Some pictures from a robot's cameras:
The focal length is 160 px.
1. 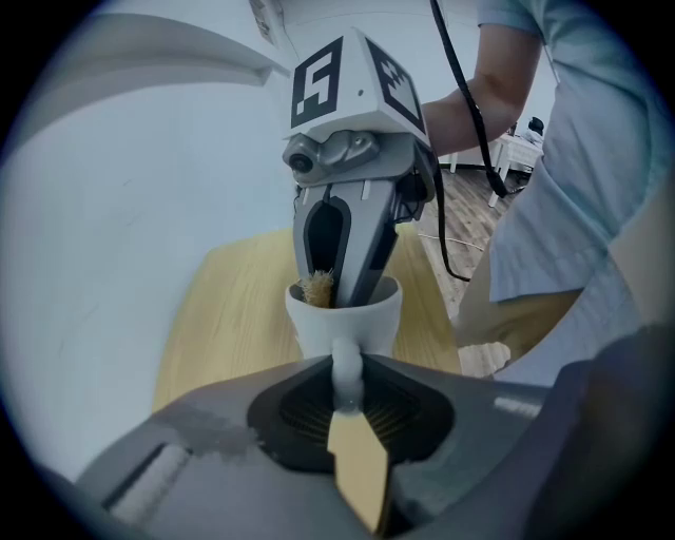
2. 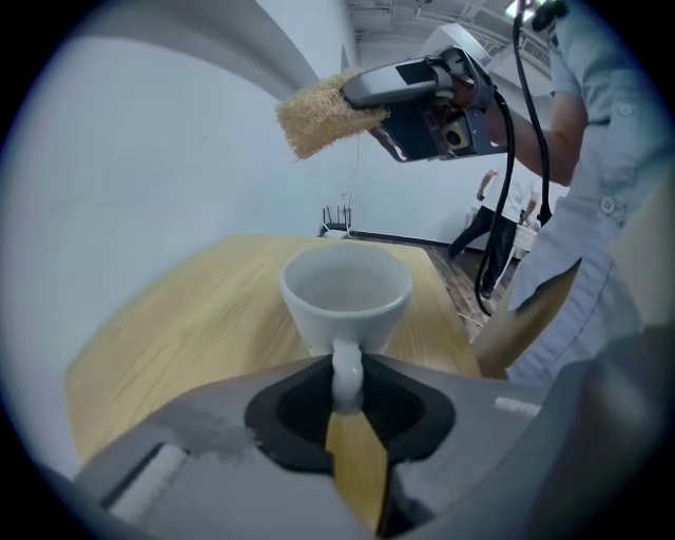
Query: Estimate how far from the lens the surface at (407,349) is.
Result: 15.2 cm.
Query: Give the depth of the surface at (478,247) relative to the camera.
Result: 183.4 cm.
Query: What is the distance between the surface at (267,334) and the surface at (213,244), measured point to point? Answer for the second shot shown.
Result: 41.2 cm.
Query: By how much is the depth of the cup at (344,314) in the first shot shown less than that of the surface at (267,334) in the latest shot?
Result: 5.7 cm.
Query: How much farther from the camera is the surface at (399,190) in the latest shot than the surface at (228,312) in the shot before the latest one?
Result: 158.3 cm.
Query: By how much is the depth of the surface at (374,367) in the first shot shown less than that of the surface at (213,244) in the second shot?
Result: 31.7 cm.
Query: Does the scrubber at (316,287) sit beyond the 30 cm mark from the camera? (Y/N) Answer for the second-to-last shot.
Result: N.
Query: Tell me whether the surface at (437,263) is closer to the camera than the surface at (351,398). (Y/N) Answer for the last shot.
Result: N.
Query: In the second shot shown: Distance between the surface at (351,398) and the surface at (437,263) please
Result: 189.7 cm.
